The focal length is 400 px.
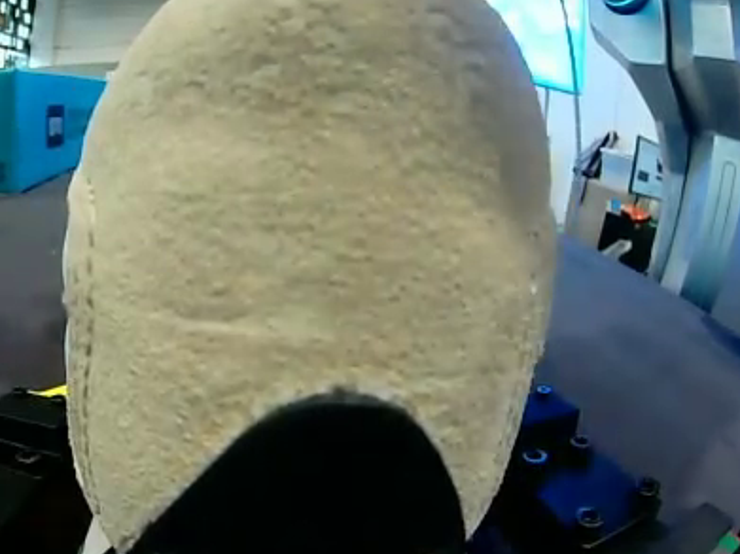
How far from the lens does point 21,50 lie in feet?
12.29

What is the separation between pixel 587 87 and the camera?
2627 millimetres

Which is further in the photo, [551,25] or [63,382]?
[551,25]

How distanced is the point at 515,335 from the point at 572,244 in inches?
17.02

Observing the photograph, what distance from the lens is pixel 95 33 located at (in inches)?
173.09

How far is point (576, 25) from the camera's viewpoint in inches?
67.40

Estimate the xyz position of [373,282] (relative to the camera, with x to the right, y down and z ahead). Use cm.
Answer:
(0.0, 0.1, 4.9)

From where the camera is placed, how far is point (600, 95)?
256.0cm

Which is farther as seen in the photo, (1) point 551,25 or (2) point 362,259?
(1) point 551,25

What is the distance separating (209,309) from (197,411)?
0.51 inches

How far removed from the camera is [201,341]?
44mm

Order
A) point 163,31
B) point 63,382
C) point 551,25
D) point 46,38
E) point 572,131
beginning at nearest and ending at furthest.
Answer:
point 163,31, point 63,382, point 551,25, point 572,131, point 46,38

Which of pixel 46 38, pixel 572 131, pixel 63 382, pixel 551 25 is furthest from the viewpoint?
pixel 46 38

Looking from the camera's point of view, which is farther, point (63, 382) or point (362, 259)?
point (63, 382)

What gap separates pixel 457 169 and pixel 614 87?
3.40 m

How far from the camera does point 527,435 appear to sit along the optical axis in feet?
0.26

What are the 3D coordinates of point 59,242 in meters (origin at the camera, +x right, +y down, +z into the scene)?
(-0.217, -0.018, 0.221)

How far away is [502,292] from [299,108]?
37 mm

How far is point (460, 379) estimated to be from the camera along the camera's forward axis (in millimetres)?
53

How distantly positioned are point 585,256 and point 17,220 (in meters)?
0.56

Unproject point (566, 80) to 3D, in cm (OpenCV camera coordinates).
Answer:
(112.2, -98.2, 179.0)

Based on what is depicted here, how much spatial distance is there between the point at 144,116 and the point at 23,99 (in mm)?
428

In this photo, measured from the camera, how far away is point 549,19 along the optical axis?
168.1 cm
